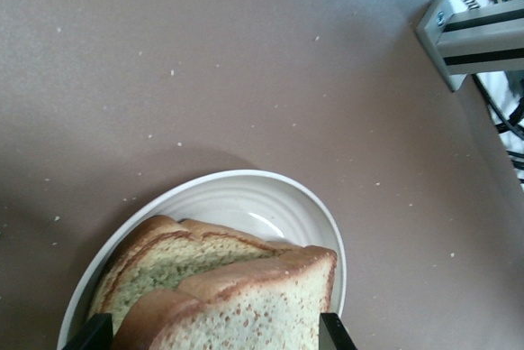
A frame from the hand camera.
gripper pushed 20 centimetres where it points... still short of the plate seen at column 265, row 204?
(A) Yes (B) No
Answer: B
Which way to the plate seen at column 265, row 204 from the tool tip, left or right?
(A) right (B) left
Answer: A
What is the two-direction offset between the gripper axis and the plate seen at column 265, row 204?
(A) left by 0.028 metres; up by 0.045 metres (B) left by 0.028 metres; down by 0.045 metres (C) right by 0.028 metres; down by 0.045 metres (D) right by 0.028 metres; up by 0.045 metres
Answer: D
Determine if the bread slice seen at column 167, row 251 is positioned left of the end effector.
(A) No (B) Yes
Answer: B
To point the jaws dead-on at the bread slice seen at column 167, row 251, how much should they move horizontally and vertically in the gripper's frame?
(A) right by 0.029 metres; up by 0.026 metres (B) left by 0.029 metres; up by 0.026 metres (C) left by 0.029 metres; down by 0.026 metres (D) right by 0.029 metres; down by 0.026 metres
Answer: B
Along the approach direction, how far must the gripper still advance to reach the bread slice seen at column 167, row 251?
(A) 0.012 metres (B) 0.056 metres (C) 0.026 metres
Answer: C
